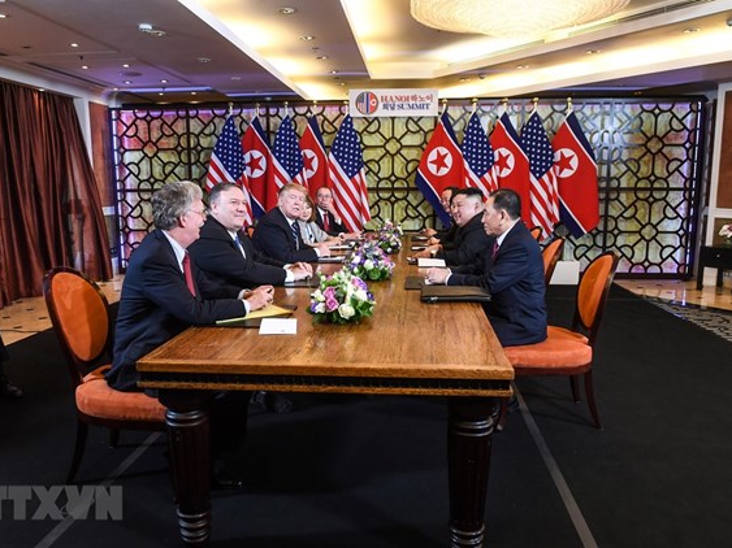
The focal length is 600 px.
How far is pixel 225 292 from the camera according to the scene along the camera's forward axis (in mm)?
2965

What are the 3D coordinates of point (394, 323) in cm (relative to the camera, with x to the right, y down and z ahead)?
(11, 19, 226)

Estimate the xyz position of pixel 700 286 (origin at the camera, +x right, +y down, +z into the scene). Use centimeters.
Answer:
(401, 15, 717)

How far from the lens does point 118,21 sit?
4393 millimetres

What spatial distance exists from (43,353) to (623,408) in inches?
158

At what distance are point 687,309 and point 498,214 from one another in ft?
13.2

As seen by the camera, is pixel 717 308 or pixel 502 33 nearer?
pixel 502 33

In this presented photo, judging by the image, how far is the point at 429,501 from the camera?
7.75ft

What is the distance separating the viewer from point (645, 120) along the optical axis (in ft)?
25.5

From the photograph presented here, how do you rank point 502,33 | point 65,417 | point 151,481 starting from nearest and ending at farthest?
point 151,481, point 65,417, point 502,33

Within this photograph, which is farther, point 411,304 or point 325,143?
point 325,143

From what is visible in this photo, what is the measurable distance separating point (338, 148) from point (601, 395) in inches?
198

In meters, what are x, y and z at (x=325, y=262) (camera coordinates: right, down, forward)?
(-0.29, -0.08, 4.24)

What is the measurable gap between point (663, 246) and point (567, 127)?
2.14 metres

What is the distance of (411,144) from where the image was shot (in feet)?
26.6

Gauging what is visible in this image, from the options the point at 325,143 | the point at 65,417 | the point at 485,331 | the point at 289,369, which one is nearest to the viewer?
the point at 289,369

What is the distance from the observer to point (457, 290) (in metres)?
2.84

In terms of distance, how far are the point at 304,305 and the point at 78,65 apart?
4.81 m

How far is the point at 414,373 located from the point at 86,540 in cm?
137

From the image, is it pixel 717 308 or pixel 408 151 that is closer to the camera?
pixel 717 308

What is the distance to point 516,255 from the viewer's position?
2943mm

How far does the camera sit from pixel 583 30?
6023 mm

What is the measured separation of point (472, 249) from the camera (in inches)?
170
